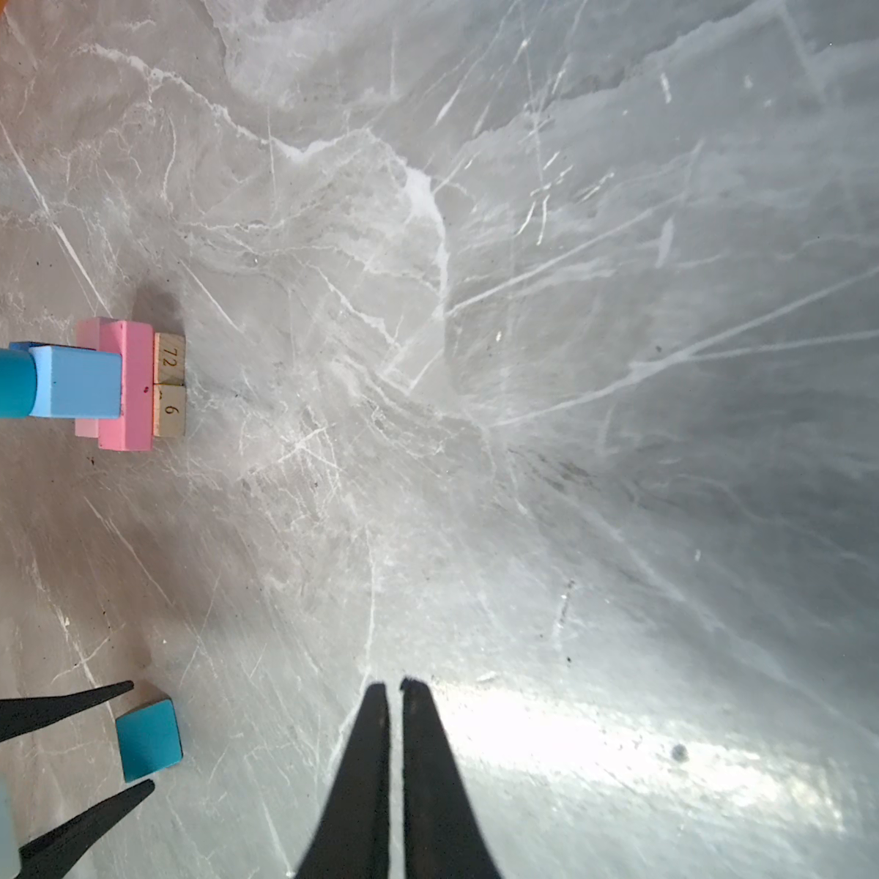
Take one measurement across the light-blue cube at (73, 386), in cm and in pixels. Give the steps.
Actual size ≈ 3.0 cm
Opposite edges: (73, 417), (75, 348)
Apparent size = √((75 - 73)² + (417 - 348)²) = 69 px
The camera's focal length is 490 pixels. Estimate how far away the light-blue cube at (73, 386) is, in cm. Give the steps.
Depth = focal length · actual size / apparent size = 490 · 3.0 / 69 = 21.3 cm
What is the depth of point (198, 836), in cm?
25.3
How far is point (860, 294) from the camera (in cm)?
10.4
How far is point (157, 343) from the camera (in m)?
0.251
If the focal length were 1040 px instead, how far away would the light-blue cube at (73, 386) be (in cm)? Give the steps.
Depth = focal length · actual size / apparent size = 1040 · 3.0 / 69 = 45.2 cm
